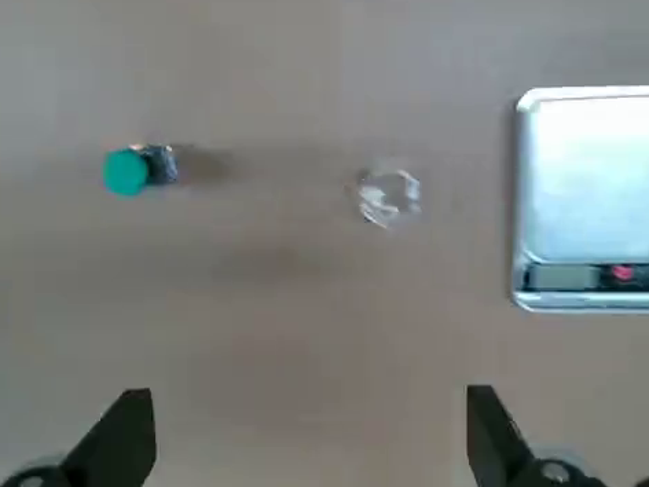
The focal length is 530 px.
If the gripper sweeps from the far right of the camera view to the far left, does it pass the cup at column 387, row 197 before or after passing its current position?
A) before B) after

A)

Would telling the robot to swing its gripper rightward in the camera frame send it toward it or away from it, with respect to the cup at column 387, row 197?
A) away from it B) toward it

B)

